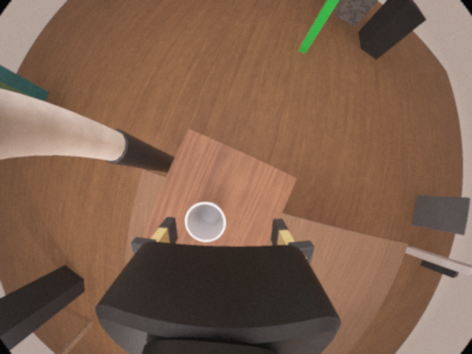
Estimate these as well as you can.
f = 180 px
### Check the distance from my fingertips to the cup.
0.237 m.

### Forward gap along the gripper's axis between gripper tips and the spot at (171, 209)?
0.221 m.

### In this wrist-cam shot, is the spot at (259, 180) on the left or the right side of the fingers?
Right.

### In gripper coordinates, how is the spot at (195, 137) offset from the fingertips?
0.080 m to the left / 0.093 m up / 0.262 m forward.

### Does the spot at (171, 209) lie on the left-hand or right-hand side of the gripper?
Left.

